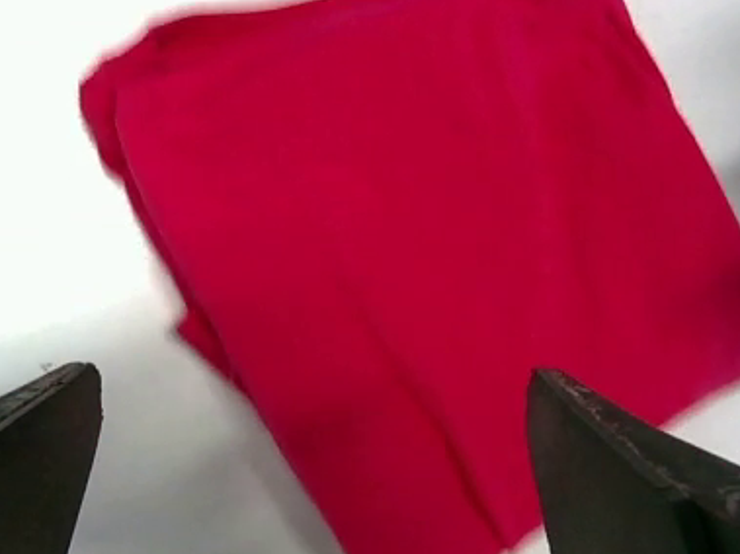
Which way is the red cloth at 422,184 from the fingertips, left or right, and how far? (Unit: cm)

For the red cloth at 422,184: 3.6 cm right.

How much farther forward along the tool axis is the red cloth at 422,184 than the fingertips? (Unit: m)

Around 0.130 m forward.

